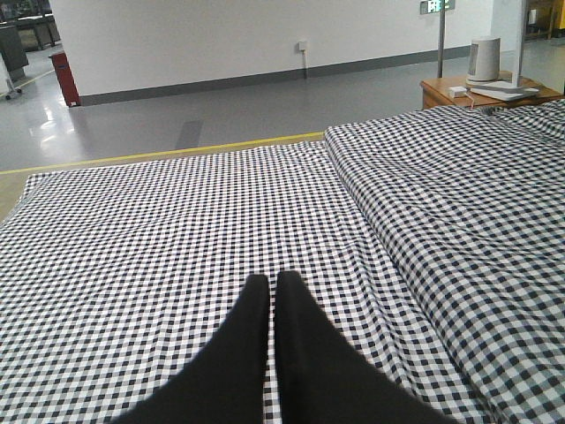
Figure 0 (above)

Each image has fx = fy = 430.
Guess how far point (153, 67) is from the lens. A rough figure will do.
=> Maybe 14 feet.
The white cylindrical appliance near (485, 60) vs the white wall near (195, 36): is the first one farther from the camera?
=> no
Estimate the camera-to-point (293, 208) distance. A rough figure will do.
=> The depth is 4 feet.
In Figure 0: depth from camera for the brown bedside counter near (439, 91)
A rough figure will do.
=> Roughly 6 feet.
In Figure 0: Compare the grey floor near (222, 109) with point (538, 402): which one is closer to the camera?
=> Looks like point (538, 402).
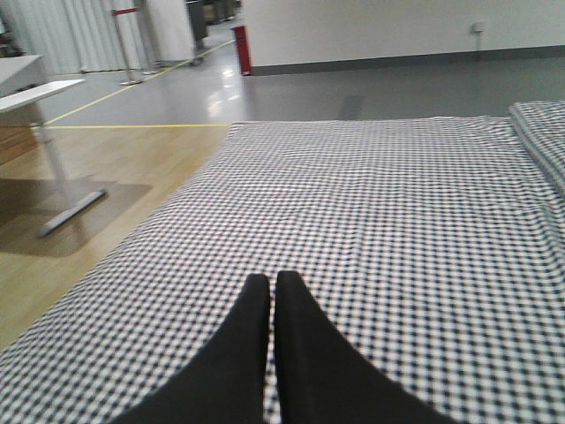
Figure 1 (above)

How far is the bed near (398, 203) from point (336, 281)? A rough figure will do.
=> 1 foot or so.
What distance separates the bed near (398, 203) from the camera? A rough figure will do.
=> Looks like 3 feet.
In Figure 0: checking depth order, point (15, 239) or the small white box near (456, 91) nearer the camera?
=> Point (15, 239) sits closer.
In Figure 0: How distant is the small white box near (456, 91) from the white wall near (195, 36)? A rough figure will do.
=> 10 feet
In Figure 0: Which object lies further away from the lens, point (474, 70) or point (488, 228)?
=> The farther one is point (474, 70).
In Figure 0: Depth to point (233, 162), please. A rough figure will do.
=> Approximately 5 feet.
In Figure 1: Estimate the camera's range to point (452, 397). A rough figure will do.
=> Point (452, 397) sits about 2 feet away.
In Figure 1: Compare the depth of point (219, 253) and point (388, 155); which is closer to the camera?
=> The closer one is point (219, 253).
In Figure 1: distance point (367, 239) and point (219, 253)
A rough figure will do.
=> About 1 foot, straight-line.
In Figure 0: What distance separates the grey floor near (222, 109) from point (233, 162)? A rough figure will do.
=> Roughly 8 feet.
